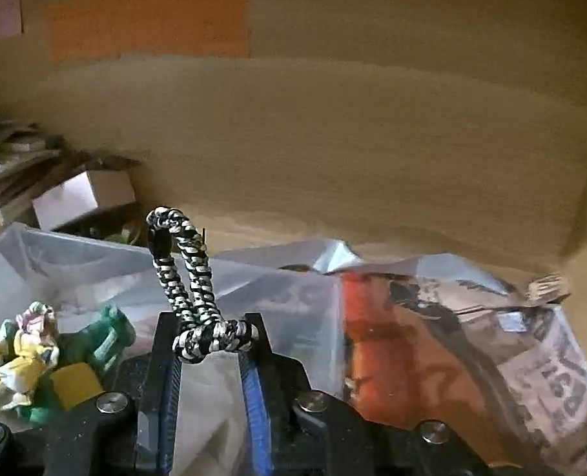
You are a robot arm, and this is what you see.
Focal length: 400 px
In three-dimensional space, how far apart are the point at (x=342, y=140) and the point at (x=412, y=18)? Round it.
12 centimetres
Please tell me the depth of the point at (x=39, y=32) as seen from the camera. Round it.
29 centimetres
The point at (x=306, y=26) — depth? Round it.
28 centimetres
How far away from the viewer does the point at (x=401, y=420) sit? Round it.
25 centimetres
The point at (x=394, y=120) further away than the point at (x=412, y=18)?
yes
Tell me the distance from the viewpoint to the point at (x=497, y=11). Round it.
24 centimetres
The point at (x=342, y=140) — depth? Round it.
32 centimetres
